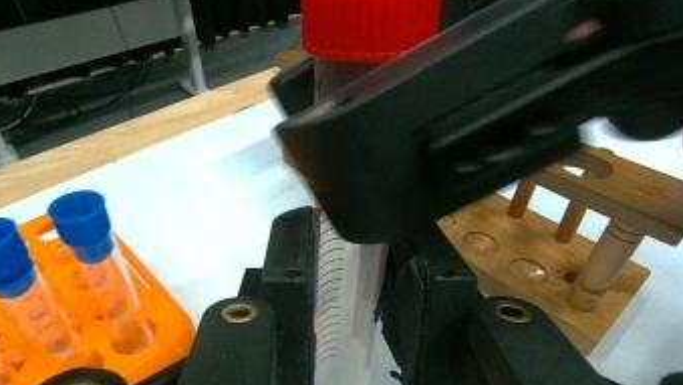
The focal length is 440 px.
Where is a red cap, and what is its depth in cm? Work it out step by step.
Pixel: (365, 23)
Edge pixels: (303, 25), (438, 25)
Size in pixels = 438 − 303 = 135 px
Real size ≈ 2.1 cm
Distance = focal length × real size / size in pixels = 440 × 2.1 / 135 = 6.8 cm
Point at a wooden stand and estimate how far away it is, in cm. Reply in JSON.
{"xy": [538, 265], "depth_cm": 24.3}
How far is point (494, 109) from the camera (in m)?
0.06
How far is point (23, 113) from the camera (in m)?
1.71
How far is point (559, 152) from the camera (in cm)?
6.6
